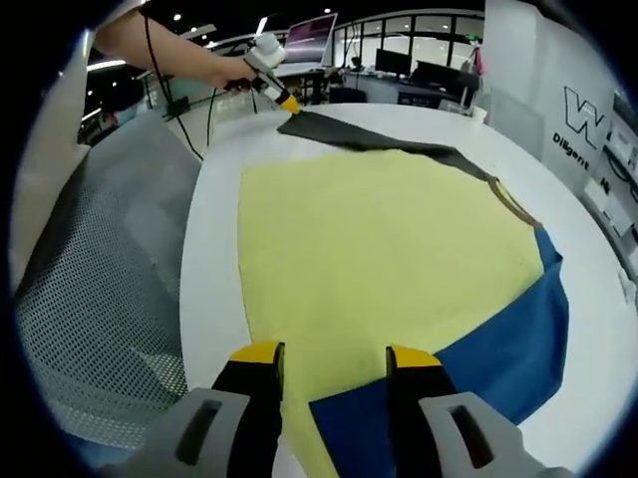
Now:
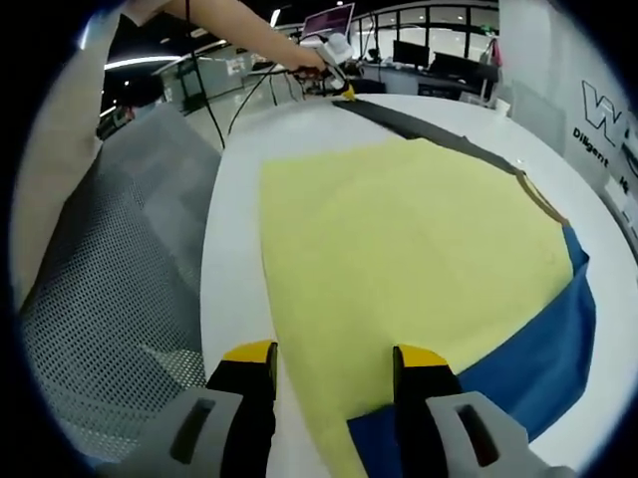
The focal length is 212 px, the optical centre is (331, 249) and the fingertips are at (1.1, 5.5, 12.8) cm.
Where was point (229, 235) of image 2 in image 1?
[208, 240]
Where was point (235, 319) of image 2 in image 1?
[215, 321]
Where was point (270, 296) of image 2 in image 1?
[247, 298]
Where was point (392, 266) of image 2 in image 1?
[360, 266]
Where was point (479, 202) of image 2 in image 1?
[448, 207]
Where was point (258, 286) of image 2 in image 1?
[235, 289]
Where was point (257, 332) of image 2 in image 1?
[235, 334]
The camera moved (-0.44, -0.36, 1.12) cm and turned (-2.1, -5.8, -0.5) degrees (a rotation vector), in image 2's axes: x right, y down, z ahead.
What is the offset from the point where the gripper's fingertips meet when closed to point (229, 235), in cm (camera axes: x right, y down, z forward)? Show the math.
In image 1: (208, 240)
Lens distortion: too large to triangulate
Depth by eye ≈ 19.8 cm
Right of the camera ≈ -10.3 cm
Down from the camera ≈ -1.4 cm
Offset = (right, down, depth) − fingertips = (-10.3, -1.4, 19.8) − (1.1, 5.5, 12.8) = (-11.4, -6.9, 7.0) cm
Is that point where the fingertips would close? no
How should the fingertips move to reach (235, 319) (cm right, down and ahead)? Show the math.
In image 1: (215, 321)
Lens distortion: too large to triangulate
Depth by eye ≈ 14.4 cm
Right of the camera ≈ -7.3 cm
Down from the camera ≈ 5.3 cm
Offset = (right, down, depth) − fingertips = (-7.3, 5.3, 14.4) − (1.1, 5.5, 12.8) = (-8.4, -0.2, 1.6) cm
Is that point where the fingertips would close? no
